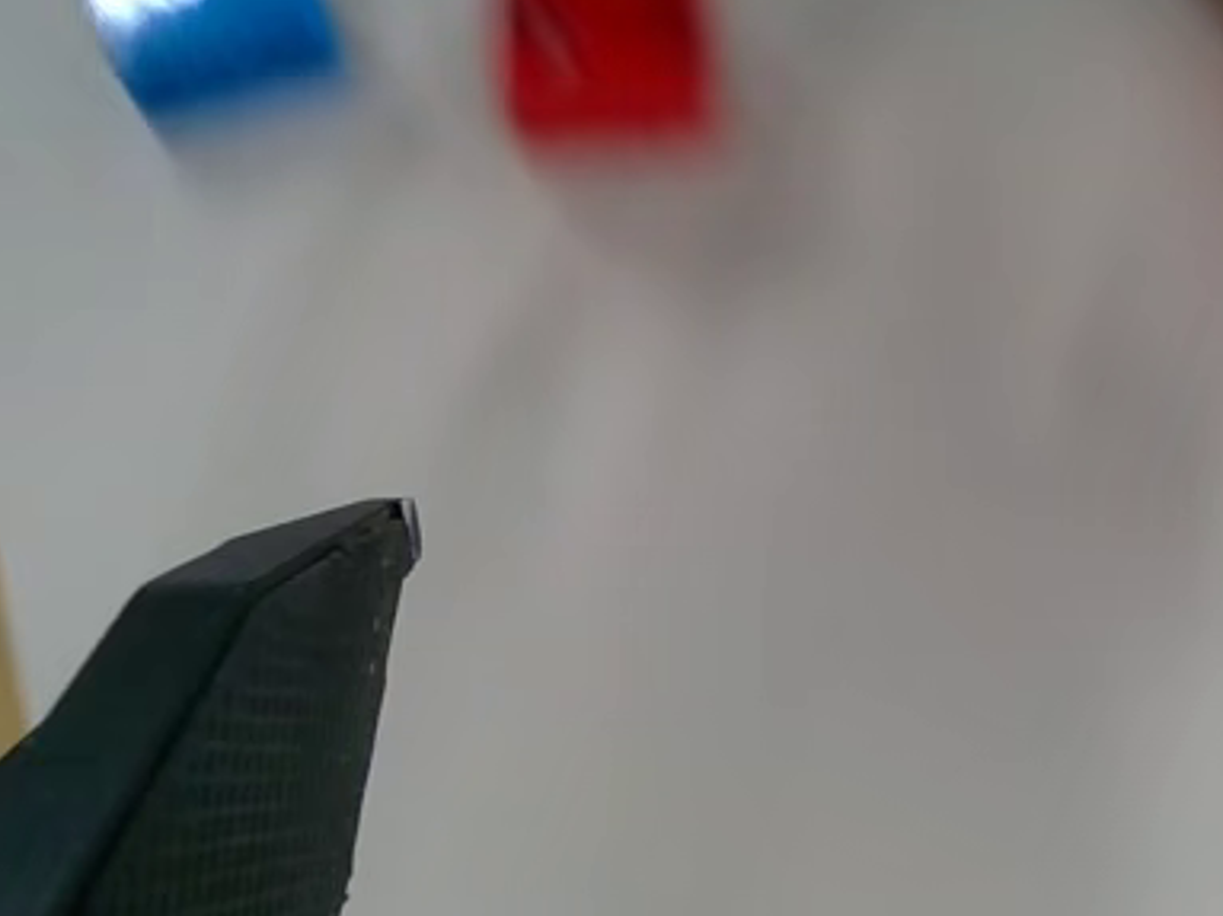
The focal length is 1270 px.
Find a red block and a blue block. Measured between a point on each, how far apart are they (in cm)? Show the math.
Red block: pixel (601, 36), depth ≈ 19.9 cm
Blue block: pixel (212, 20), depth ≈ 19.4 cm
Offset across the image ≈ 5.9 cm
Depth offset = 19.9 - 19.4 = 0.5 cm
Total distance = √(offset across the image² + depth offset²) = √(5.9² + 0.5²) = 5.9 cm
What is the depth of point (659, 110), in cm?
20.1
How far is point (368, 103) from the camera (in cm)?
20.8
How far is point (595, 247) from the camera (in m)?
0.197
